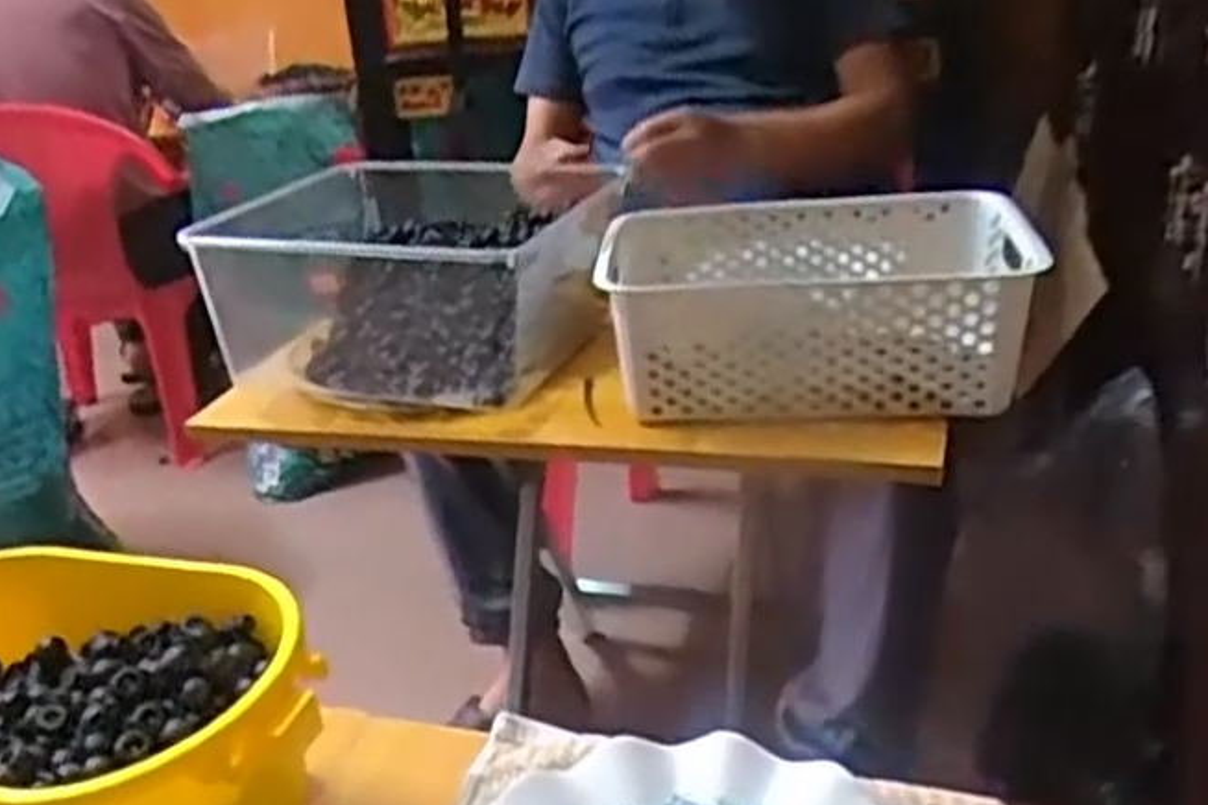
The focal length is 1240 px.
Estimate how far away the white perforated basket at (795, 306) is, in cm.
97.0
